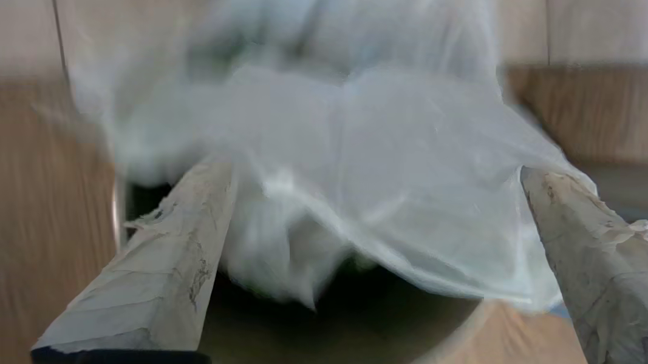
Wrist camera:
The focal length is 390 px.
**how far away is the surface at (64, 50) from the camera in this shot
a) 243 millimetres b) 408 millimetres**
b)

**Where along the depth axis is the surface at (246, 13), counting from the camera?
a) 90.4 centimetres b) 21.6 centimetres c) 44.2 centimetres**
c)

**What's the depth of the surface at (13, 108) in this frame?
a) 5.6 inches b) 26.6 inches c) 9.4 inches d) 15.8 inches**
d)

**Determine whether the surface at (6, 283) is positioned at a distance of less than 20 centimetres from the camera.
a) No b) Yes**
a)

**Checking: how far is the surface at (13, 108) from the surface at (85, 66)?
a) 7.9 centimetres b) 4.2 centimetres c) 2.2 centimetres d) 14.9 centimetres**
a)

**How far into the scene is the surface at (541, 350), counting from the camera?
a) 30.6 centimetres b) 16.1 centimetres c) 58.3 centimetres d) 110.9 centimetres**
c)

